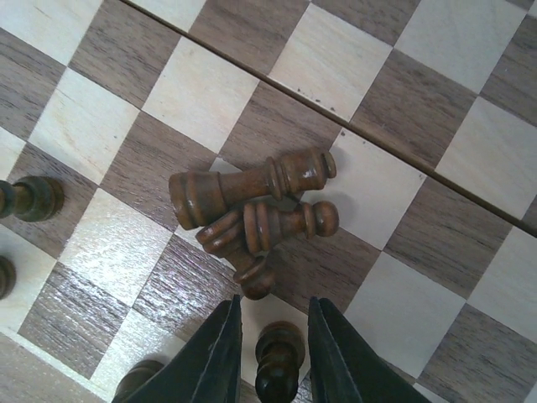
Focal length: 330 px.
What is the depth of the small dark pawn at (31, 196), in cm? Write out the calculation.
Actual size ~ 1.4 cm
Edge pixels: (31, 176), (31, 221)
Size in the image = 221 - 176 = 45 px
Distance = focal length * actual size / size in the image = 330 * 1.4 / 45 = 10.3 cm
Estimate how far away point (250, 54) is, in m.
0.107
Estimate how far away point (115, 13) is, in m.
0.111
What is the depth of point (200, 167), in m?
0.108
